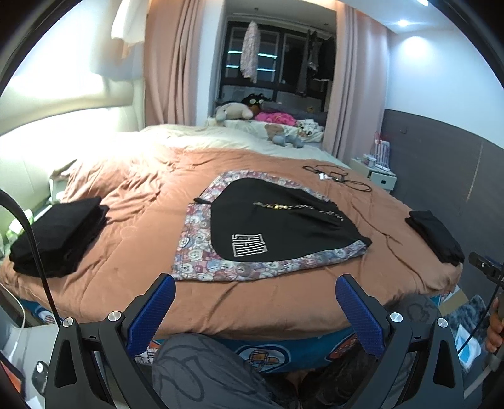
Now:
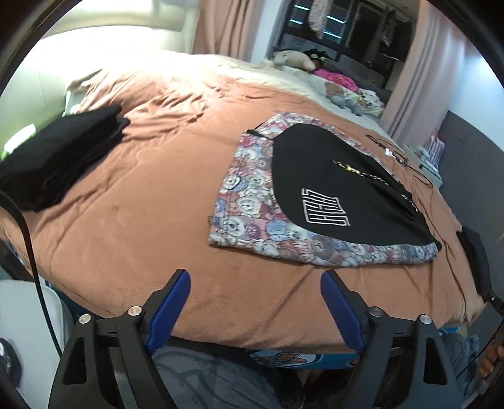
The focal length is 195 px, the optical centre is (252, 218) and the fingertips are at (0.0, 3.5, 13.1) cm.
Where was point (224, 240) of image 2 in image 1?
[180, 276]
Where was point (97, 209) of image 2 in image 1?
[104, 271]
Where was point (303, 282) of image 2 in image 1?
[231, 291]
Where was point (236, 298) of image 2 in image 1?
[190, 305]
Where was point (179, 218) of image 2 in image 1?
[154, 268]
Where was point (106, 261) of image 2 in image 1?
[117, 299]
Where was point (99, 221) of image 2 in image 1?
[107, 278]
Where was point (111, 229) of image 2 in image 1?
[116, 281]
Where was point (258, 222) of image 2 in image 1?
[201, 263]
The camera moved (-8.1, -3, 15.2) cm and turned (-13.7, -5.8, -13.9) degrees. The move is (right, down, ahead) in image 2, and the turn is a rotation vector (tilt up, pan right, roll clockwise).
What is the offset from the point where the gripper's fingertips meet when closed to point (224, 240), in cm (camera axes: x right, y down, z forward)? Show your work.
Same point in image 1: (180, 276)
Lens distortion: too large to triangulate
Estimated depth: about 21.4 cm
Right of the camera = (x - centre x) * depth / focal length = (224 - 252) * 21.4 / 195 = -3.1 cm
Down from the camera = (y - centre y) * depth / focal length = (240 - 218) * 21.4 / 195 = 2.4 cm
From the fingertips = (right, down, depth) - fingertips = (-3.1, 2.4, 21.4) - (0.0, 3.5, 13.1) = (-3.1, -1.1, 8.3) cm
Is that point where the fingertips would close? no
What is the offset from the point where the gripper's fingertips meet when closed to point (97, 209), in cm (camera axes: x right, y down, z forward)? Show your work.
Same point in image 1: (104, 271)
Lens distortion: too large to triangulate
Estimated depth: about 20.1 cm
Right of the camera: about -20.8 cm
Down from the camera: about -1.3 cm
From the fingertips = (right, down, depth) - fingertips = (-20.8, -1.3, 20.1) - (0.0, 3.5, 13.1) = (-20.8, -4.8, 7.0) cm
Is that point where the fingertips would close? no
